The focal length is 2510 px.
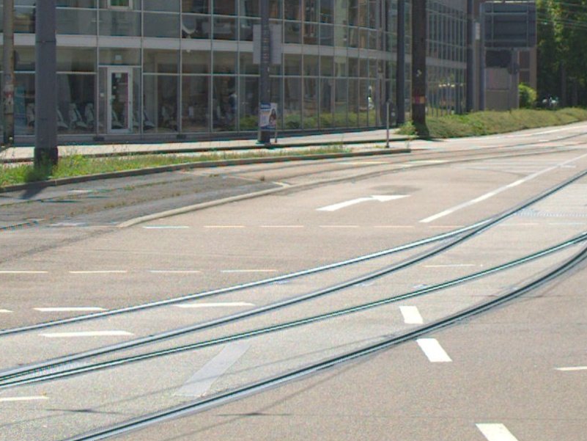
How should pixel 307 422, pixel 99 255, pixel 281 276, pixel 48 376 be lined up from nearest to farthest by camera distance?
pixel 307 422
pixel 48 376
pixel 281 276
pixel 99 255

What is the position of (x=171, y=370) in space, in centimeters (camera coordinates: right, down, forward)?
(-68, 82, 1391)

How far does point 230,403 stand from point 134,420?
3.09ft

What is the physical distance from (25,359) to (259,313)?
3.66 meters

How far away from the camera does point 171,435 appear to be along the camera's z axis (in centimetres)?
1127

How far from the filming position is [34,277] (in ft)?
67.1

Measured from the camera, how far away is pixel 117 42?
79.2 meters

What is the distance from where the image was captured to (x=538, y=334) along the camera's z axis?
16.2 m

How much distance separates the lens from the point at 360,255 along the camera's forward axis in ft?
79.4

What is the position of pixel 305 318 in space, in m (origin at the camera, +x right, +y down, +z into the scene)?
(0.09, 0.67, 17.45)

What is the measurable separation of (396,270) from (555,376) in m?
8.56

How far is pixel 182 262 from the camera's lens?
74.8 ft

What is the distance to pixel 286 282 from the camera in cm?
2073

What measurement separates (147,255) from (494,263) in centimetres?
323

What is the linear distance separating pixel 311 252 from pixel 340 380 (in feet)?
37.0

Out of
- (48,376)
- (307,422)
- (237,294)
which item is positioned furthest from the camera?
(237,294)

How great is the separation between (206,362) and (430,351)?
1555mm

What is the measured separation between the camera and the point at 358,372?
13.9 meters

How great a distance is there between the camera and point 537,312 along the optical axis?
59.8ft

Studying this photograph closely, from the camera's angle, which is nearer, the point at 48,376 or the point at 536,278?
the point at 48,376

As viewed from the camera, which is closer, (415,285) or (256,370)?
(256,370)

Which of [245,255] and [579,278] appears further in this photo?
[245,255]

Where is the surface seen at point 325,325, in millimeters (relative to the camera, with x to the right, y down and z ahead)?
(209, 700, 16927)
